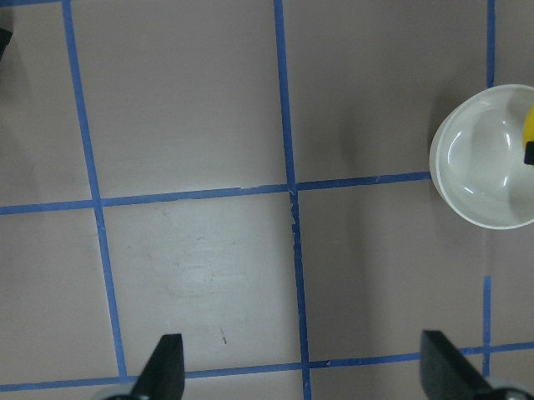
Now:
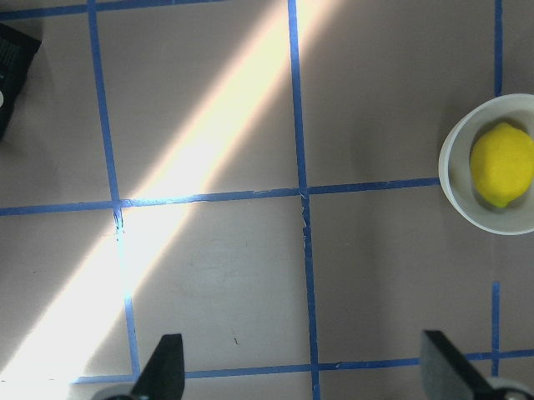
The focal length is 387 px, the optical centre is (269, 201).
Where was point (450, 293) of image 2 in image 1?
[442, 289]
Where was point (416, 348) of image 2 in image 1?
[408, 345]
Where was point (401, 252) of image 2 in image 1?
[392, 248]
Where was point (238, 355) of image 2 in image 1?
[227, 355]
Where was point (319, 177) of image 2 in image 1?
[307, 173]
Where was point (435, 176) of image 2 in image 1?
[426, 170]
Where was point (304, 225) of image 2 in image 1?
[293, 222]
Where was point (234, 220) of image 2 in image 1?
[221, 218]
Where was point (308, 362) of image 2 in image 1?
[299, 360]
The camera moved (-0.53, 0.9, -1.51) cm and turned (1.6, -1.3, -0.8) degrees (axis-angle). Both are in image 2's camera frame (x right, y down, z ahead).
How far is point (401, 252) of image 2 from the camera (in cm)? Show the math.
Match in image 1: (392, 248)
Lens distortion: small
Without the rotation = (392, 248) rotated by (-1.6, 1.3, 0.8) degrees = (401, 261)
Parallax in y = 261 − 252 = 9 px, too small to triangulate
Depth by eye ≈ 49.9 cm
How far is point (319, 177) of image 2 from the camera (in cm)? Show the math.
Match in image 1: (307, 173)
Lens distortion: small
Without the rotation = (307, 173) rotated by (-1.6, 1.3, 0.8) degrees = (316, 184)
Parallax in y = 184 − 177 = 7 px, too small to triangulate
Depth by eye ≈ 48.7 cm
